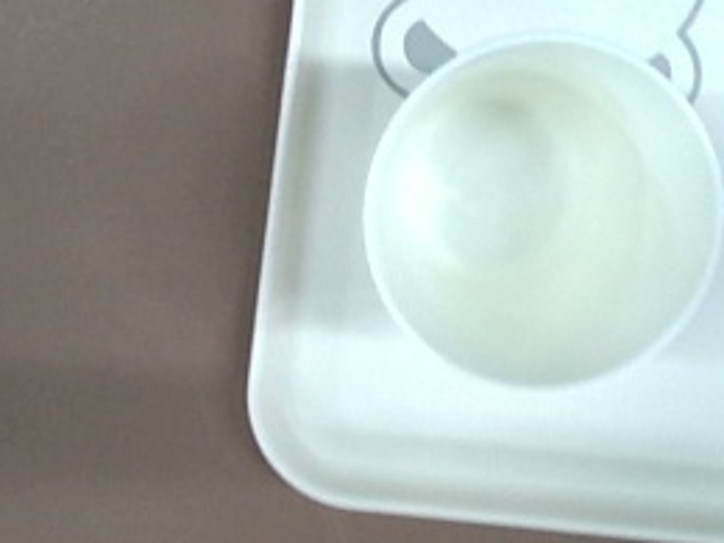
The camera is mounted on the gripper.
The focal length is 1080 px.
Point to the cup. (x=544, y=207)
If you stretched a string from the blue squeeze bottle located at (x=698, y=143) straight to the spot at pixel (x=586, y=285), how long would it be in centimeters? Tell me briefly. I can't find the blue squeeze bottle in this picture.
